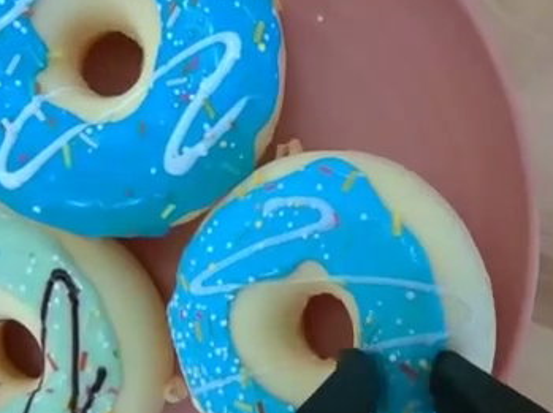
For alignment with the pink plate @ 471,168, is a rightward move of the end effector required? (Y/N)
Y

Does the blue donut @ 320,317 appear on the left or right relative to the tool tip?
left

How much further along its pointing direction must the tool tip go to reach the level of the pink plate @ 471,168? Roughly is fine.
4 cm

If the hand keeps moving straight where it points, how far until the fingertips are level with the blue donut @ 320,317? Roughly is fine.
2 cm

